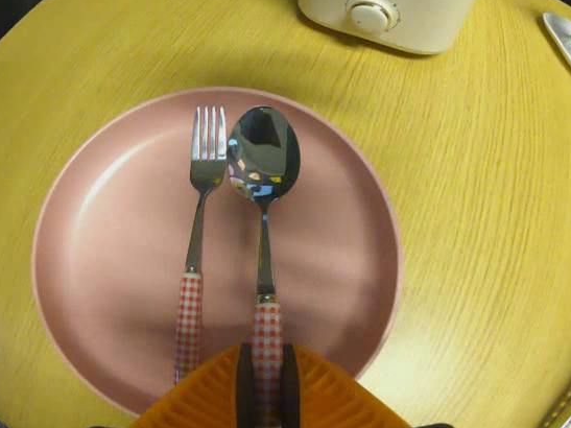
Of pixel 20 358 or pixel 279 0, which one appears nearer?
pixel 20 358

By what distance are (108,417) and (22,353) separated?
3.28 inches

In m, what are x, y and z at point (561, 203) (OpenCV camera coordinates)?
(0.203, -0.010, 0.191)

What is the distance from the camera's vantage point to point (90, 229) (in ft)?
0.61

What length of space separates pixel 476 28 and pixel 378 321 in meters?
0.31

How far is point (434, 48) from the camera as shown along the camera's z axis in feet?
0.69

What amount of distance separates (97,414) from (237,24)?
357 mm

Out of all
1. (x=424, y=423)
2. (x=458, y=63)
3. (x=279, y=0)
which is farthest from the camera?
(x=279, y=0)

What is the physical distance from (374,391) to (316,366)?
76mm

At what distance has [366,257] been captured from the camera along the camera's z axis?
0.579 feet

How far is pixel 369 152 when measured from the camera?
0.21 metres

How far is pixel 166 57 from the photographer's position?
0.24 metres

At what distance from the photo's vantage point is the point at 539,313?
17.1 centimetres

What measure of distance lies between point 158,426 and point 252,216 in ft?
0.44

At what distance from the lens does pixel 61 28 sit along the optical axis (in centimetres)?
26.6

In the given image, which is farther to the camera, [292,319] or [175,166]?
[175,166]

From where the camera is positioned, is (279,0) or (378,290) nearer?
(378,290)

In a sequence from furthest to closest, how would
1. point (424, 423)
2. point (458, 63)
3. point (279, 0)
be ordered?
1. point (279, 0)
2. point (458, 63)
3. point (424, 423)

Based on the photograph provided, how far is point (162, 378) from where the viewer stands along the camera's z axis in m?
0.16

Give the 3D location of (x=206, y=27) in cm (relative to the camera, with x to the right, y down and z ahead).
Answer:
(-6.6, -18.4, 24.8)

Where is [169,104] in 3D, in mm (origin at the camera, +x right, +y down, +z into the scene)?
(-68, -74, 185)

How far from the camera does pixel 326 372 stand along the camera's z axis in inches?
4.59

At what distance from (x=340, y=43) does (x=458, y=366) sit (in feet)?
0.90
